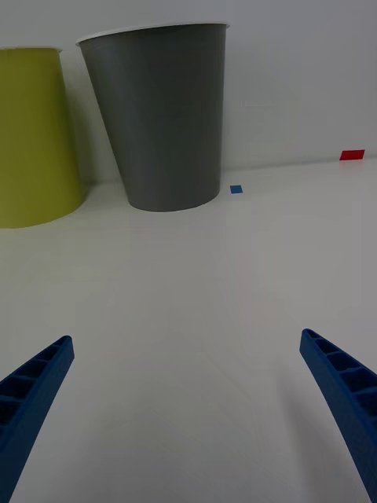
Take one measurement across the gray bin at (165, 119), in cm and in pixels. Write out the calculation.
Physical size ≈ 22.8 cm
Edge pixels: (152, 25), (161, 211)
Apparent size = √((161 - 152)² + (211 - 25)²) = 186 px
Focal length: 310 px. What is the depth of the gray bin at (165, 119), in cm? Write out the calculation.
Distance = focal length × physical size / apparent size = 310 × 22.8 / 186 = 38.0 cm
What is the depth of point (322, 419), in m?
0.182
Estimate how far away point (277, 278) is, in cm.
30.2
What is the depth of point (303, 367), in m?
0.214
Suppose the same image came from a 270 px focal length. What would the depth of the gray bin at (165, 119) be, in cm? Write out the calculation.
Distance = focal length × physical size / apparent size = 270 × 22.8 / 186 = 33.1 cm
